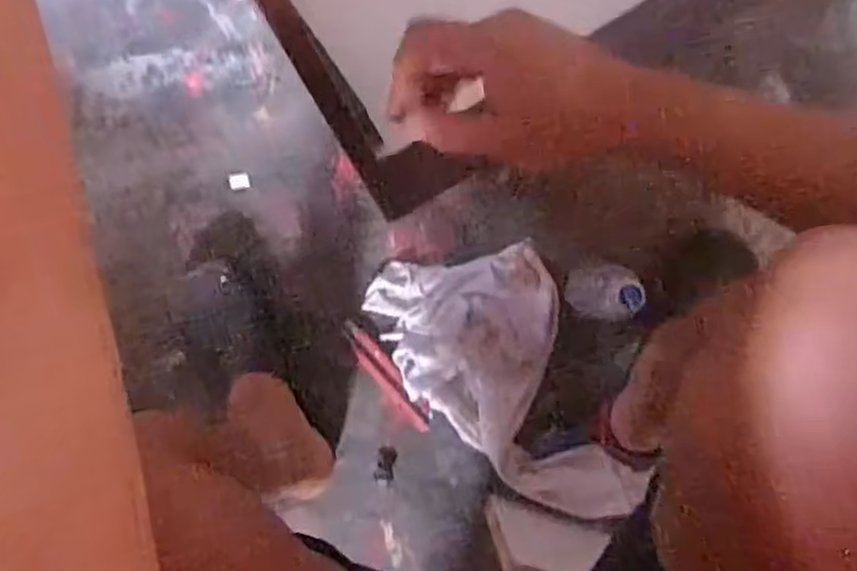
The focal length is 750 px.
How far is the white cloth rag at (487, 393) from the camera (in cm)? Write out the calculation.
Opposite edges: (441, 265), (578, 519)
Physical size across the line of sight ≈ 32.4 cm
Size in the image = √((578 - 441)² + (519 - 265)²) = 289 px
Depth = focal length × physical size / size in the image = 750 × 32.4 / 289 = 84.1 cm
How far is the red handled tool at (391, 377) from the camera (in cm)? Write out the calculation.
Opposite edges: (346, 323), (427, 430)
Physical size across the line of sight ≈ 15.4 cm
Size in the image = √((427 - 346)² + (430 - 323)²) = 134 px
Depth = focal length × physical size / size in the image = 750 × 15.4 / 134 = 86.2 cm
